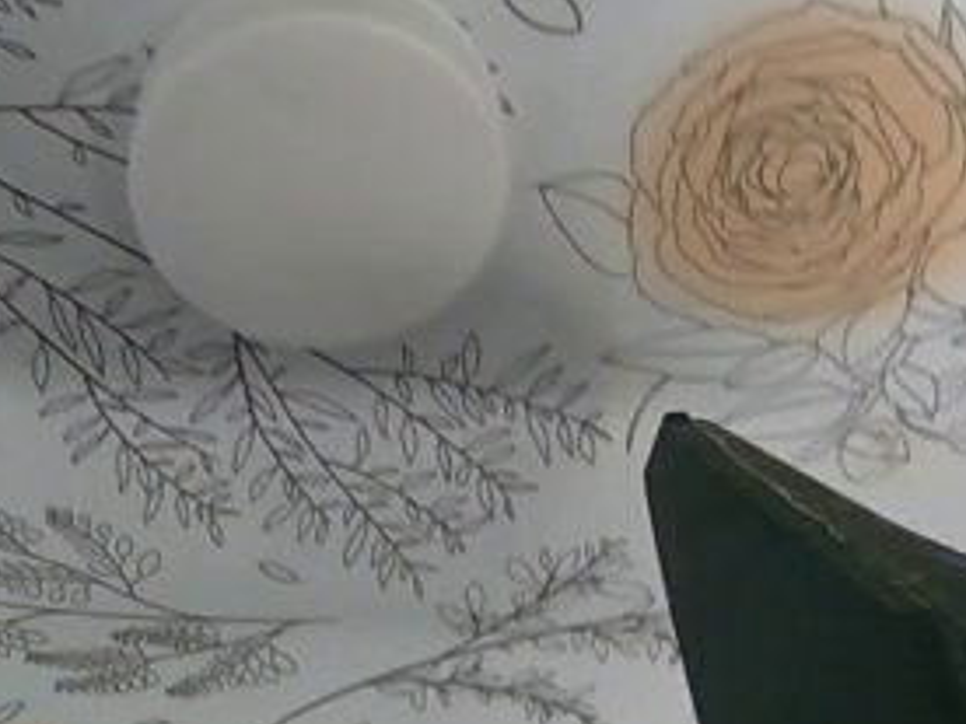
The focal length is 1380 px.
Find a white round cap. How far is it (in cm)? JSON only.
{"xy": [320, 152], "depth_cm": 13.8}
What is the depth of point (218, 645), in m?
0.19
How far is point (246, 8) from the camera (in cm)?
13.5
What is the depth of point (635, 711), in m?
0.20
